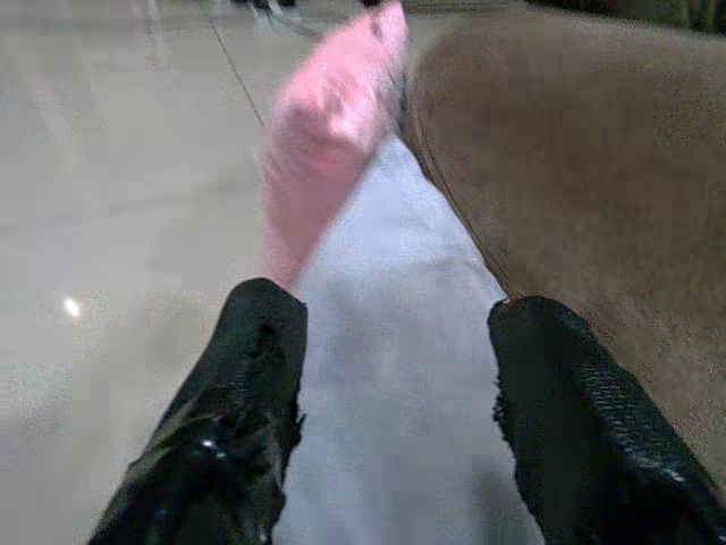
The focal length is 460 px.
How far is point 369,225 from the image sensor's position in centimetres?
24.1

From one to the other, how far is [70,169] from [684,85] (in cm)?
91.3

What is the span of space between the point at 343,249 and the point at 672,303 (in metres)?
0.143

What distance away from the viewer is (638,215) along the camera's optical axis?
0.203m

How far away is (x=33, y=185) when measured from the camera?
0.805 metres

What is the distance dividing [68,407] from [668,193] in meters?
0.623

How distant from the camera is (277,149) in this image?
35.4 cm

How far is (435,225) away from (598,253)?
7.8 centimetres

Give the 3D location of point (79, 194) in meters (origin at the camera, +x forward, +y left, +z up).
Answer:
(0.798, 0.497, 0.130)

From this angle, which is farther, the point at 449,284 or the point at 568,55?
the point at 568,55

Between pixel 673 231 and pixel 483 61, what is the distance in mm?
180

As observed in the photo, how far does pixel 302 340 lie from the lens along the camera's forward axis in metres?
0.092

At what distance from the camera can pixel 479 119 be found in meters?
0.275

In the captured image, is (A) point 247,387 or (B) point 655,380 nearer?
(A) point 247,387

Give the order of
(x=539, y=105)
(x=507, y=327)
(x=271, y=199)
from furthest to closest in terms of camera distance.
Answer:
1. (x=271, y=199)
2. (x=539, y=105)
3. (x=507, y=327)

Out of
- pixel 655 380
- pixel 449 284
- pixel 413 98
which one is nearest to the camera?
pixel 655 380

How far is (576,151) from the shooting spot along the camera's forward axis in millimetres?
234

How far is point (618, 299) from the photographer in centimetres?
19.2

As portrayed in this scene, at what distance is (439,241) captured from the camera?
0.232 m

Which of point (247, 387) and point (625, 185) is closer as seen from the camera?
point (247, 387)

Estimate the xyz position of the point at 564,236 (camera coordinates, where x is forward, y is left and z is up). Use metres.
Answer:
(0.217, -0.093, 0.015)

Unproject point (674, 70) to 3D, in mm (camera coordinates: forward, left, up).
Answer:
(274, -182, 117)
